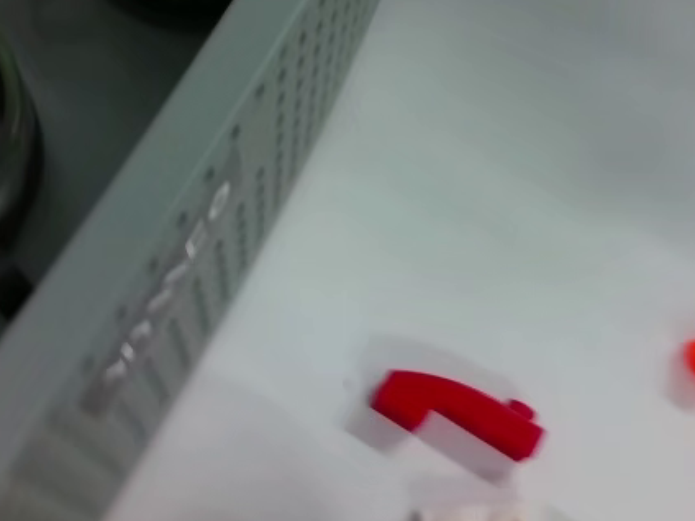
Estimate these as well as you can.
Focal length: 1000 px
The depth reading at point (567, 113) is 33.9 centimetres.
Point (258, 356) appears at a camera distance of 30.3 centimetres.
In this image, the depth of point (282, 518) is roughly 28.9 centimetres.
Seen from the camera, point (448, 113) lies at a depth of 33.4 centimetres.
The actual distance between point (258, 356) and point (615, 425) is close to 11.0 centimetres.
